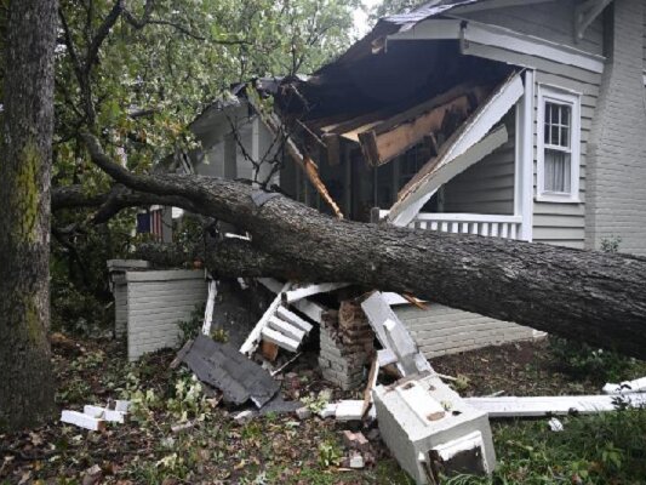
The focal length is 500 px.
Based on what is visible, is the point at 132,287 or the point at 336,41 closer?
the point at 132,287

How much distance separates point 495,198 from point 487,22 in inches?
98.3

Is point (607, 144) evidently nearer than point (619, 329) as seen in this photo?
No

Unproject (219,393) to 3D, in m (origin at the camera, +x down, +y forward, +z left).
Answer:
(1.51, 5.03, 1.03)

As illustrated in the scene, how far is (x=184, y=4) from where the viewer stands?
23.7ft

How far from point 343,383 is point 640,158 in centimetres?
743

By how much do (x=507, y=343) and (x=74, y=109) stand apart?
652cm

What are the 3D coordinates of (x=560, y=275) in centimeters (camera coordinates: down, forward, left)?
(23, 349, -163)

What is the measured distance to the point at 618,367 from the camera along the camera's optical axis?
5.63 metres

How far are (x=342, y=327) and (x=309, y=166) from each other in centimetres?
236

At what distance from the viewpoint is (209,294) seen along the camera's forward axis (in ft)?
22.3

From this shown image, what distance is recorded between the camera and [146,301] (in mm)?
6647

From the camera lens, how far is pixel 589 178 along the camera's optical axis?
8.31 m

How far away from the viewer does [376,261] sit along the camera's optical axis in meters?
4.62

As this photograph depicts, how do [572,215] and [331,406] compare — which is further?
[572,215]

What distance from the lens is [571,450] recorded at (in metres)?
3.59

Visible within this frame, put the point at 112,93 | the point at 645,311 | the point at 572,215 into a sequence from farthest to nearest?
the point at 572,215 → the point at 112,93 → the point at 645,311

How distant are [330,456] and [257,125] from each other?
5.83 m

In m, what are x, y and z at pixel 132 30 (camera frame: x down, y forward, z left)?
(-3.19, 7.56, 2.87)

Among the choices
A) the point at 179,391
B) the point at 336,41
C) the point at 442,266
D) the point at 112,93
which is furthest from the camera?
the point at 336,41

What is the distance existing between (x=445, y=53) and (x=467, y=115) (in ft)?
4.21

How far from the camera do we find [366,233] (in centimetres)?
485

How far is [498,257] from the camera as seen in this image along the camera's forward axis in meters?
3.86
